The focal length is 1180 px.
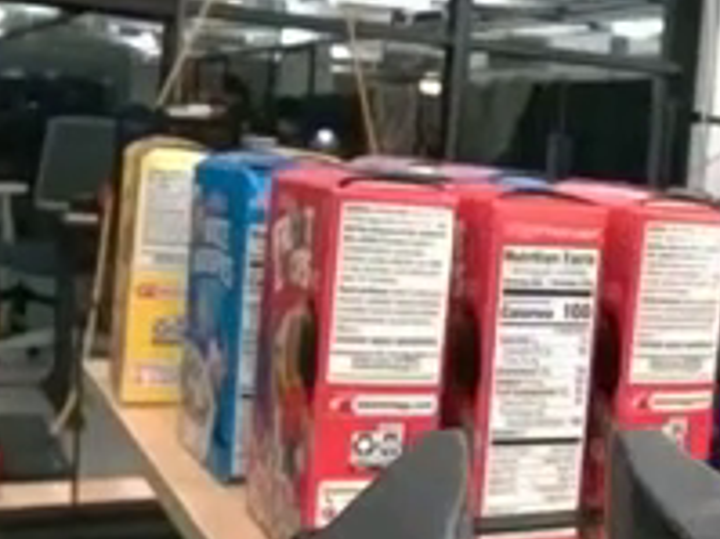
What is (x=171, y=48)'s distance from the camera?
188.62 inches

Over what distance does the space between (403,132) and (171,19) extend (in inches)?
42.59

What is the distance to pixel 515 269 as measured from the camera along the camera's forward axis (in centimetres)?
36.4

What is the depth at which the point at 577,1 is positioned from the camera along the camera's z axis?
208.96 inches

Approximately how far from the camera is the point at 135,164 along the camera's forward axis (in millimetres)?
585

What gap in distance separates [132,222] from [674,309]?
0.951 feet

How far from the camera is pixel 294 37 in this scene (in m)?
4.962

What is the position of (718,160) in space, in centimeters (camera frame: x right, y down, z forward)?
(150.8, -45.4, 486.7)

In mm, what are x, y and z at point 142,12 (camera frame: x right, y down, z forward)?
(-841, -1006, 4742)

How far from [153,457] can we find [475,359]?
175mm

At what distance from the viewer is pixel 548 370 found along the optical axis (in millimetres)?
371

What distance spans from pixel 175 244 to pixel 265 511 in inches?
8.12

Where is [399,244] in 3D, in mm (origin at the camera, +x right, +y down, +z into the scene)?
(13, -7, 352)

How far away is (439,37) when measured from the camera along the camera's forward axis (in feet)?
16.936

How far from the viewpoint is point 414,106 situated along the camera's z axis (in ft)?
16.951

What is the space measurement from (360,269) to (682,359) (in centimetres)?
12.1

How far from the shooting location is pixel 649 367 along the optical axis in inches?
15.26
